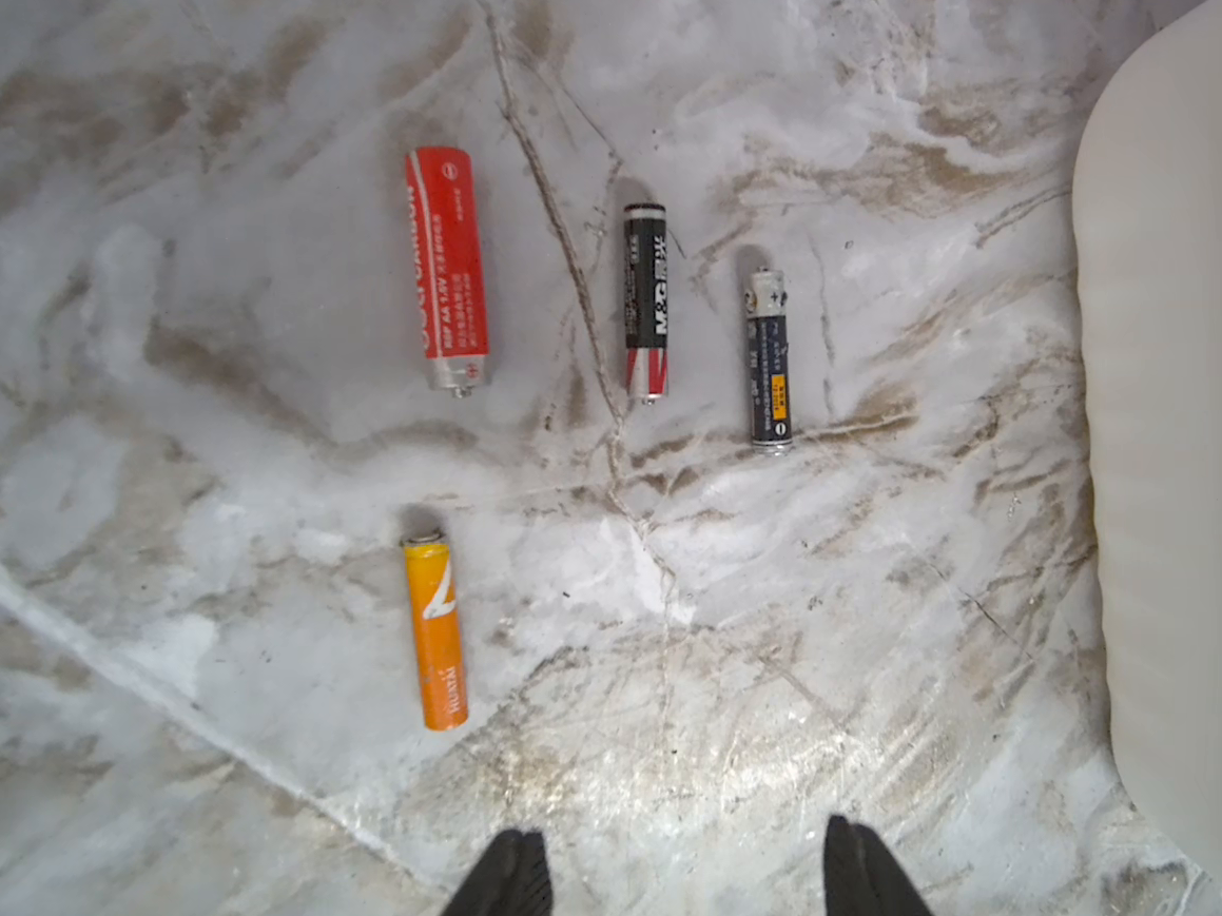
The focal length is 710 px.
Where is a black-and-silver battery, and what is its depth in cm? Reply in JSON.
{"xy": [761, 288], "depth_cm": 17.3}
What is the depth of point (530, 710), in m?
0.181
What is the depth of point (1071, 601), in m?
0.214
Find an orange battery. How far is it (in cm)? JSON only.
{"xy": [431, 582], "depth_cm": 16.3}
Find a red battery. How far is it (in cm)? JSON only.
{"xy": [439, 169], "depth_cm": 14.9}
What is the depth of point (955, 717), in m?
0.209
